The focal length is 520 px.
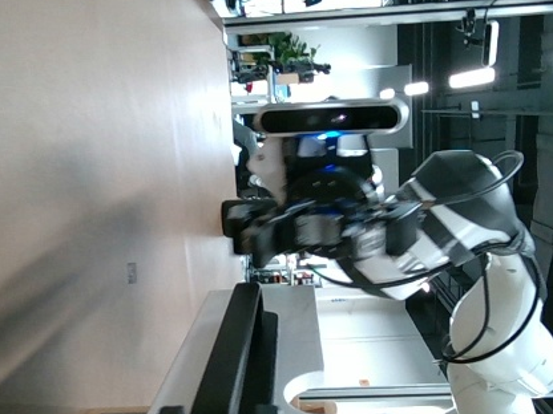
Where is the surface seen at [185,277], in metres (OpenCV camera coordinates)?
(-0.147, 0.115, 0.823)

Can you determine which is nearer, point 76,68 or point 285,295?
point 285,295

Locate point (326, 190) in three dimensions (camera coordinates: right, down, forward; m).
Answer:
(0.039, -0.013, 0.414)

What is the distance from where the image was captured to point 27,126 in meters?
0.348

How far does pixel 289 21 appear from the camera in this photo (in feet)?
4.704

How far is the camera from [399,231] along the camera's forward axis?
0.438m

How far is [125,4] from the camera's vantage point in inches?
23.29

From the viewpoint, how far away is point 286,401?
0.681 feet

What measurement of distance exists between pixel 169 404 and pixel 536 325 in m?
0.647

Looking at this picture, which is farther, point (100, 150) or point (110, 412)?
point (100, 150)

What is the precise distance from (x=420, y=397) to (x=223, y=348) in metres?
1.560

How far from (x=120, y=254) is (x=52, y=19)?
9.03 inches

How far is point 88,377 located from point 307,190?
243 millimetres

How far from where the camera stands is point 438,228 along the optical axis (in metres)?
0.521

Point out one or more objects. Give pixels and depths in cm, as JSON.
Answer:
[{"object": "bar", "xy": [238, 354], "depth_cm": 18.5}]

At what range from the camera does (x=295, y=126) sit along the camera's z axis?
0.399 meters

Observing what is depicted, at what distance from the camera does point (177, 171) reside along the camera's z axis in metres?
0.811

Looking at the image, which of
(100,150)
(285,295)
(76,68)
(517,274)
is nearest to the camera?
(285,295)
